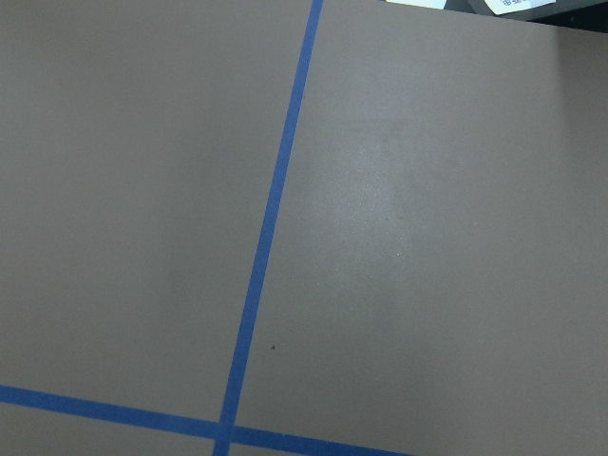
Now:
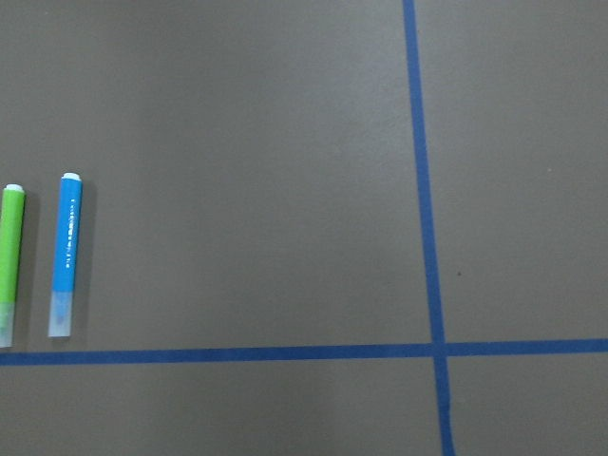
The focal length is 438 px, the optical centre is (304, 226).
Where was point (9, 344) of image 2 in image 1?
out of view
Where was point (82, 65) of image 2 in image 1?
out of view
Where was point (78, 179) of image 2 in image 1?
out of view
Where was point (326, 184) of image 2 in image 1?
out of view
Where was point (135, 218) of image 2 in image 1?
out of view
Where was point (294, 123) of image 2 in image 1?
out of view
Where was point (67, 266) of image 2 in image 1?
out of view
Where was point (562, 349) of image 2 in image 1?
out of view
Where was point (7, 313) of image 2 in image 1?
out of view
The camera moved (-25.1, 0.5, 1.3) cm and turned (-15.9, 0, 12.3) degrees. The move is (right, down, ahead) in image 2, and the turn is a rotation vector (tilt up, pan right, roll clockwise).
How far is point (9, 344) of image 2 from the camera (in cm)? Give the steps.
Same point in image 1: out of view, so can't triangulate
Estimated depth ≈ 29.7 cm
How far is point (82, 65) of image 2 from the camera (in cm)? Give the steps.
Same point in image 1: out of view, so can't triangulate
Estimated depth ≈ 32.0 cm
